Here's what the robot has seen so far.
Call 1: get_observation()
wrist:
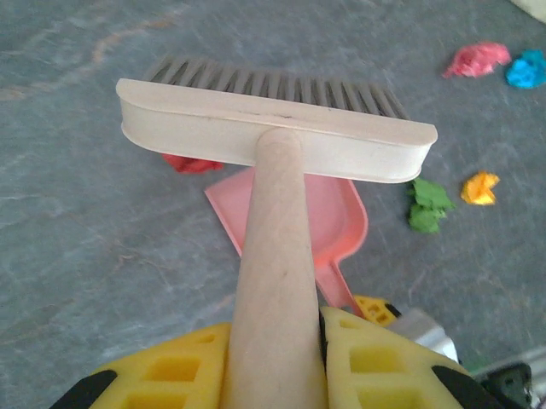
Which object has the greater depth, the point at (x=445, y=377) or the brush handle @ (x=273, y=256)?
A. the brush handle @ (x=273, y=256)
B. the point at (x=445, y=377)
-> A.
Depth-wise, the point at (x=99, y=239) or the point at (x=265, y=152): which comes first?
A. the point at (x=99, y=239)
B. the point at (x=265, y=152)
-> B.
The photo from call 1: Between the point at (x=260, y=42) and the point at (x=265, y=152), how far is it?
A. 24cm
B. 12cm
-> A.
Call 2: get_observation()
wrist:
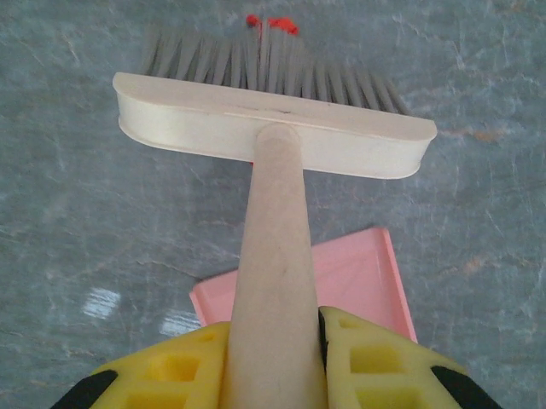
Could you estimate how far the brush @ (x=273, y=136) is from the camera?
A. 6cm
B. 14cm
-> B.
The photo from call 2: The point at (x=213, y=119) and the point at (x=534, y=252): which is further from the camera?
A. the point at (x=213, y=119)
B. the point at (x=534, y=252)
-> B.
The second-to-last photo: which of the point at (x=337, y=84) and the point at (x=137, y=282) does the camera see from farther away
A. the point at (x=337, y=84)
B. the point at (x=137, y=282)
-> B.
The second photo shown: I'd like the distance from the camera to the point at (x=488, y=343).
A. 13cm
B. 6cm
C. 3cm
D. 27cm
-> D.
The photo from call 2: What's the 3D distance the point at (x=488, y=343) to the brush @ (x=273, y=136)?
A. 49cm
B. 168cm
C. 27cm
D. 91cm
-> C.
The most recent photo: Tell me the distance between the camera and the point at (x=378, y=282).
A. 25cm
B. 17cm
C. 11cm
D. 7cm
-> A.
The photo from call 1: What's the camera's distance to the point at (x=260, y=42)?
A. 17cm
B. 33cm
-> B.
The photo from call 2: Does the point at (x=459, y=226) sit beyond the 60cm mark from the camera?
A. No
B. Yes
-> A.
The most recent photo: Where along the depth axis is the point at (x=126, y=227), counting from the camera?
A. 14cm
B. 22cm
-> B.
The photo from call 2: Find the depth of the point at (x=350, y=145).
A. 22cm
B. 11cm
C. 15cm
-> C.
